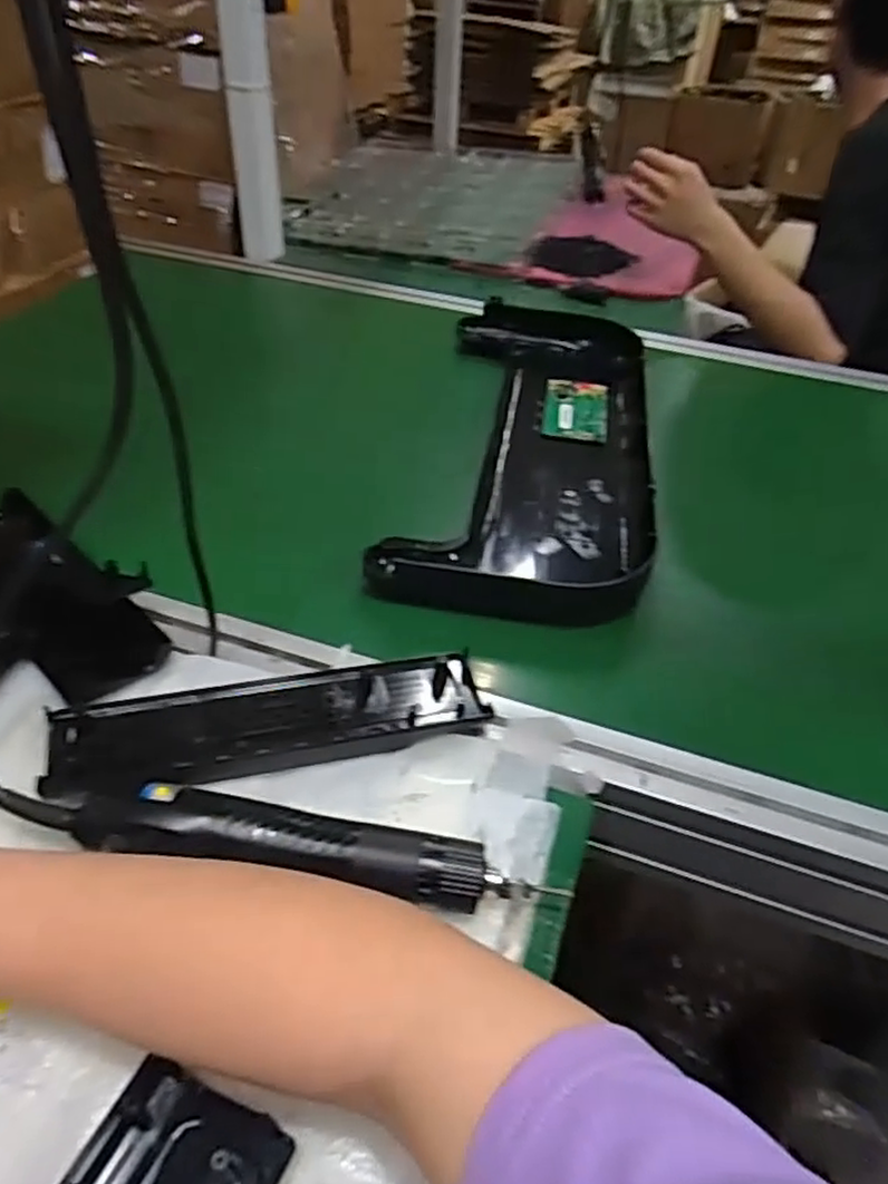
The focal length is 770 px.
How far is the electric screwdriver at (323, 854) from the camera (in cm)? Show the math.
Opposite edges: (81, 806), (513, 882)
Physical size across the view: about 21.5 cm
Size in the image = sqrt((513 - 81)^2 + (882 - 806)^2) = 439 px
Depth = focal length * physical size / size in the image = 770 * 21.5 / 439 = 37.7 cm
